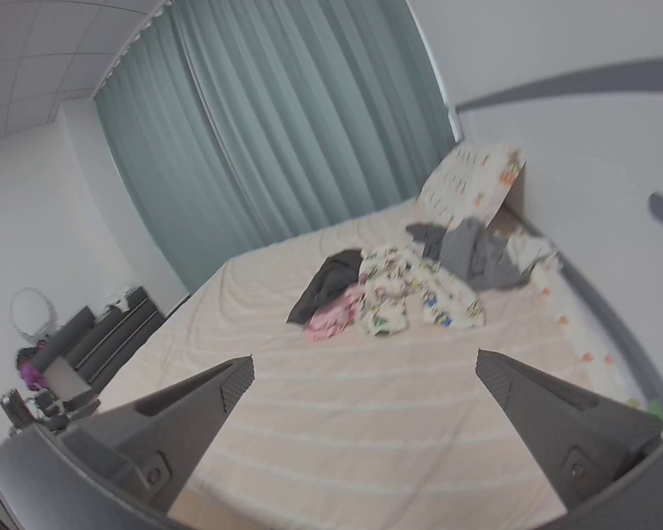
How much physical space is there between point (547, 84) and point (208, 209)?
8.034ft

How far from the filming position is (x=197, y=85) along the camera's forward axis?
1512 millimetres

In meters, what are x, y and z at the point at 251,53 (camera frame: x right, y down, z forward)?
(-0.640, -1.527, 1.313)

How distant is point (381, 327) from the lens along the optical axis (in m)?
0.598

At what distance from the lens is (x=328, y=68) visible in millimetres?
1282

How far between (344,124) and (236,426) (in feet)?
5.562

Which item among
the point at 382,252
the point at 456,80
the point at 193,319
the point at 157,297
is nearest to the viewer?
the point at 382,252

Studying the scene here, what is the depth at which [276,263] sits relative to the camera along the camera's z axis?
4.632 ft

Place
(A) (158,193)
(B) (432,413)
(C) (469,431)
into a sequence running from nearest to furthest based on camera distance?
1. (C) (469,431)
2. (B) (432,413)
3. (A) (158,193)

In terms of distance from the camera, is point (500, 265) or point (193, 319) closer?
point (500, 265)

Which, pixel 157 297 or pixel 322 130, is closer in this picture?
pixel 322 130

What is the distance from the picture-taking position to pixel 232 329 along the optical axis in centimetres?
94.4

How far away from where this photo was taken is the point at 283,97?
144.8 cm

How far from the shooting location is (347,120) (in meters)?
1.447

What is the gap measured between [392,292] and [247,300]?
749 millimetres

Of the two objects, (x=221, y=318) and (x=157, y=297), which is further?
(x=157, y=297)

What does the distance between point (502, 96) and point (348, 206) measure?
1357 millimetres

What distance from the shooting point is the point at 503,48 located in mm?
351

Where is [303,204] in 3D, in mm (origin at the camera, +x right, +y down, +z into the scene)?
(-228, -483, 1856)

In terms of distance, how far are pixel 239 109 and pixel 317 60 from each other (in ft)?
2.323

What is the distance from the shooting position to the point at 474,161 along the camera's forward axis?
685 mm

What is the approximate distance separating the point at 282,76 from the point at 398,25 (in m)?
0.881

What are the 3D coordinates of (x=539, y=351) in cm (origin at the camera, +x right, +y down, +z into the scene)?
(38.6, 17.7, 33.7)
